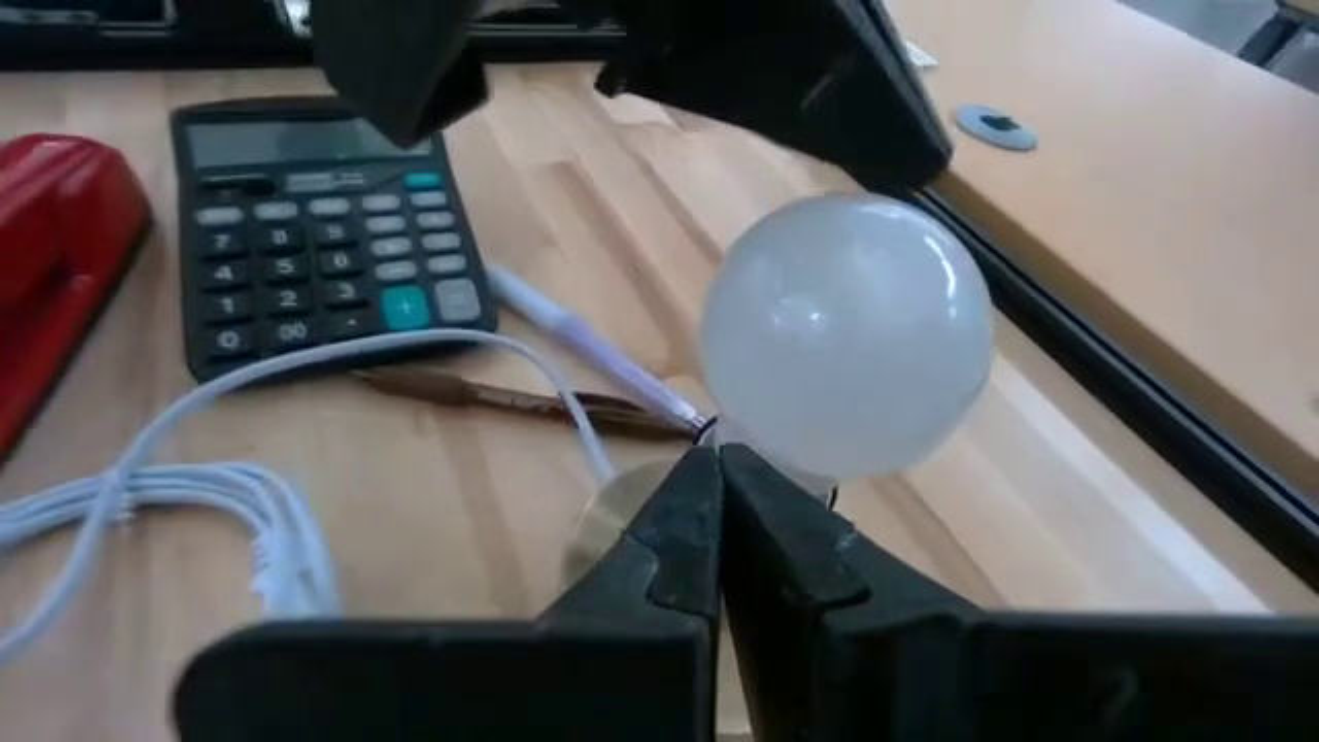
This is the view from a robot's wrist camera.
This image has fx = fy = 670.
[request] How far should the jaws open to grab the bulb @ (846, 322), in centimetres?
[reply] Approx. 5.5 centimeters
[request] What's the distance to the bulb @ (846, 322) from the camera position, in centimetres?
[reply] Approx. 12.0 centimeters
